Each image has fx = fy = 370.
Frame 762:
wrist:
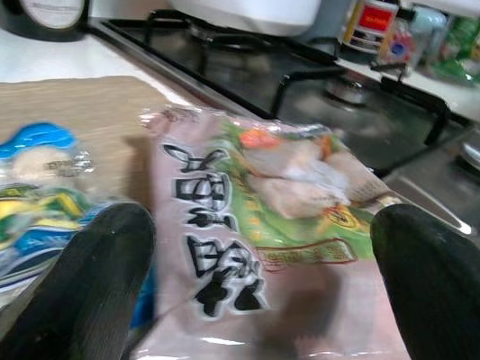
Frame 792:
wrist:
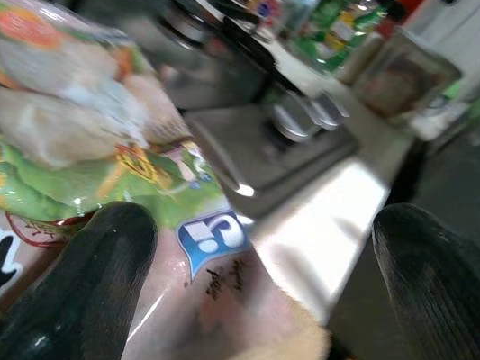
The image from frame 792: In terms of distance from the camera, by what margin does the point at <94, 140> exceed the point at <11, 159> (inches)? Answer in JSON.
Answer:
{"estimate_in": 0.8}
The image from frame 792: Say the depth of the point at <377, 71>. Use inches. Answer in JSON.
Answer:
{"estimate_in": 23.9}
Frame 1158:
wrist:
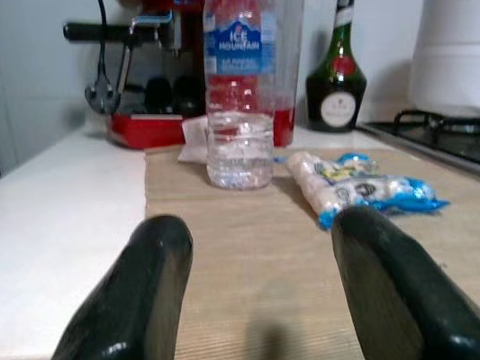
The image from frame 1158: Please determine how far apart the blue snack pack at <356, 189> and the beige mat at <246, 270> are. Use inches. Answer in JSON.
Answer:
{"estimate_in": 5.2}
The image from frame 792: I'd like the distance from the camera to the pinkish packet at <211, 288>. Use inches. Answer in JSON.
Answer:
{"estimate_in": 4.4}
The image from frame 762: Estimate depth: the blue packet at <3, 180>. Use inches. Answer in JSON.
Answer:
{"estimate_in": 5.7}
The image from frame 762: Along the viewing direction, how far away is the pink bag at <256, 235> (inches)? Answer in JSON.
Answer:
{"estimate_in": 5.5}
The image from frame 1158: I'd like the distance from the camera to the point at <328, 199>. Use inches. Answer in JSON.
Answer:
{"estimate_in": 11.1}
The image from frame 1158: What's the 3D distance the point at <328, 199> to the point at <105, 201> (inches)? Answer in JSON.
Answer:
{"estimate_in": 7.0}
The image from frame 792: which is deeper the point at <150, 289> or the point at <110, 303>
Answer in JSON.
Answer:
{"estimate": "point at <150, 289>"}
